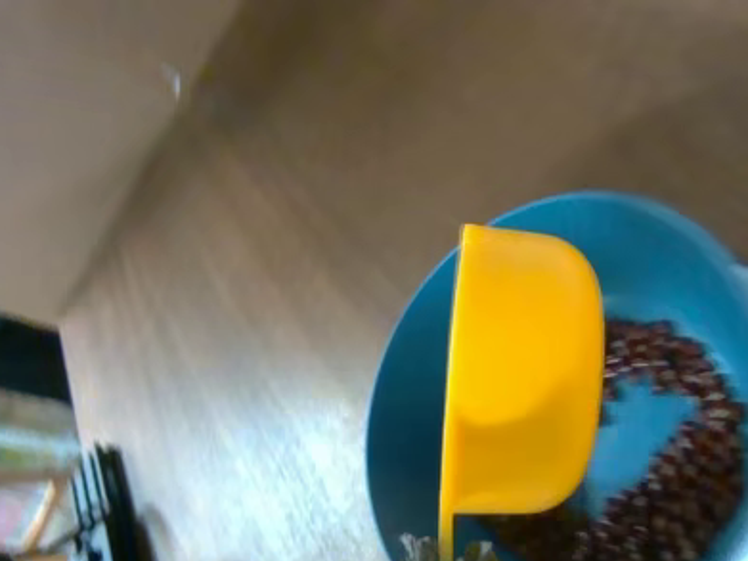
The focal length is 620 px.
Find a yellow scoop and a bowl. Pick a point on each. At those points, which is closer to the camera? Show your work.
Yellow scoop: pixel (527, 347), depth ≈ 11.4 cm
Bowl: pixel (662, 267), depth ≈ 24.8 cm
Compare the depths: 11.4 < 24.8
Answer: yellow scoop
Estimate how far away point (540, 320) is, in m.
0.116
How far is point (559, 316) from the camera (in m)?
0.118
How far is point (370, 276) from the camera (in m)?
0.471
